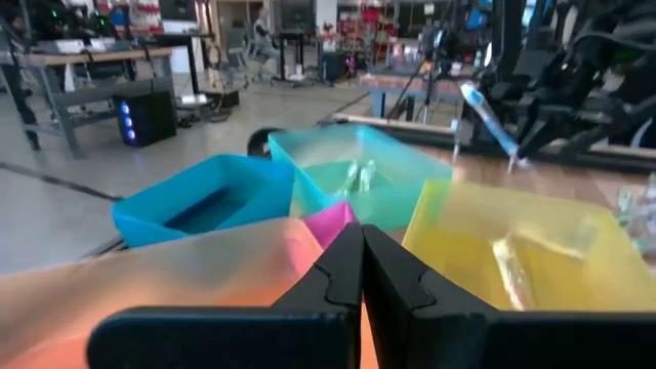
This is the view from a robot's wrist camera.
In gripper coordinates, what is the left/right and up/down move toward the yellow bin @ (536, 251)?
You'd move 25.9 centimetres to the right and 17.0 centimetres down.
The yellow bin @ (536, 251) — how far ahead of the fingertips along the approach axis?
Roughly 28.0 centimetres.
